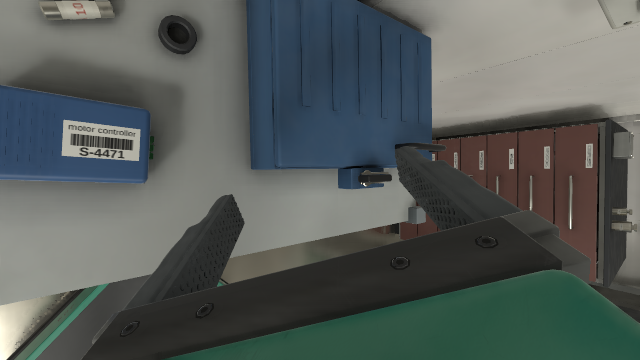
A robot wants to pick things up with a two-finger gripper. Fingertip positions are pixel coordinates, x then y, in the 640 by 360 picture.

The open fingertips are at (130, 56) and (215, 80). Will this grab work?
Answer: No

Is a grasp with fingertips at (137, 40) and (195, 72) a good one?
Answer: No

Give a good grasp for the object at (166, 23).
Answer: [[147, 19], [203, 54]]

